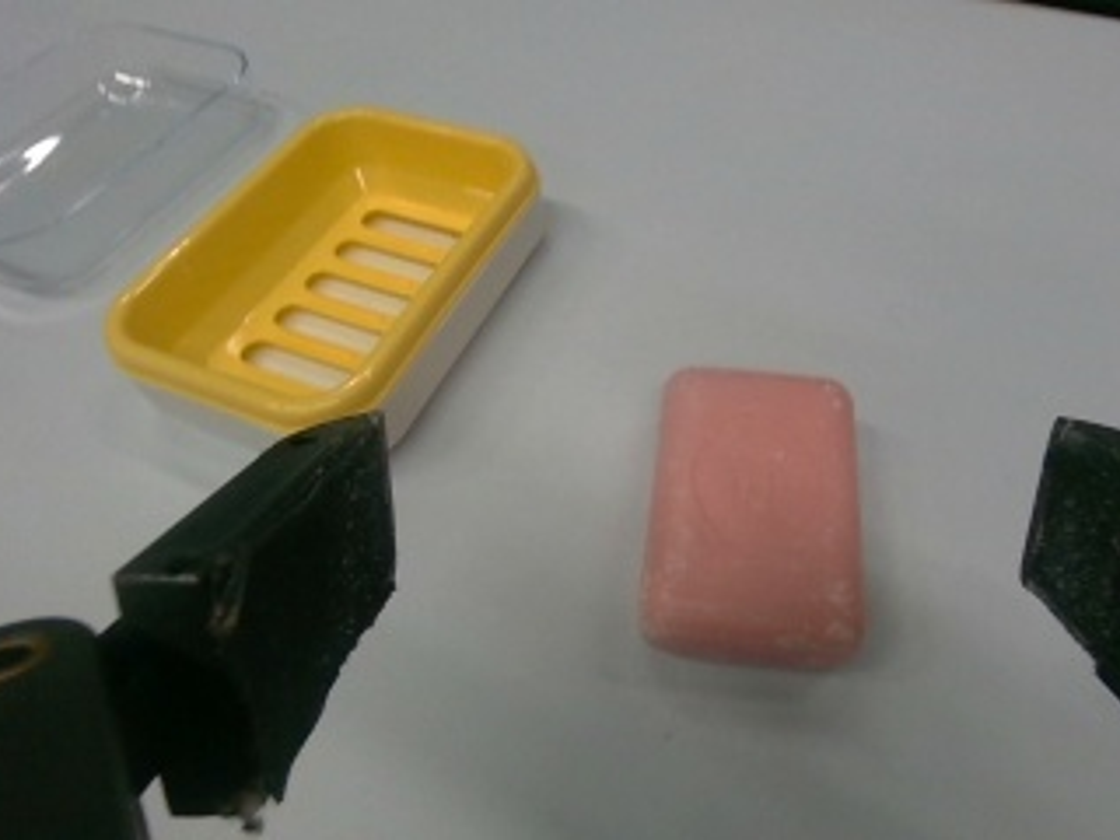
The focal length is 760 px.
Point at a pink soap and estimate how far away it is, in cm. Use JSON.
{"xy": [757, 512], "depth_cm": 18.5}
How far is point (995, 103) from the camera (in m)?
0.331
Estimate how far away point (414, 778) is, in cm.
18.1
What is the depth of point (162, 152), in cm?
32.8
